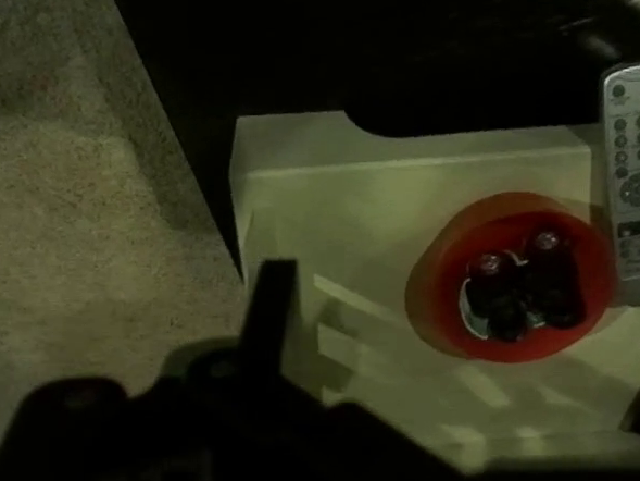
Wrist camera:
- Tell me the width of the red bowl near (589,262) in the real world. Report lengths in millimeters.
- Something like 119 millimeters.
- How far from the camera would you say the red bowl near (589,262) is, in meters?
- The red bowl near (589,262) sits about 0.513 meters away.
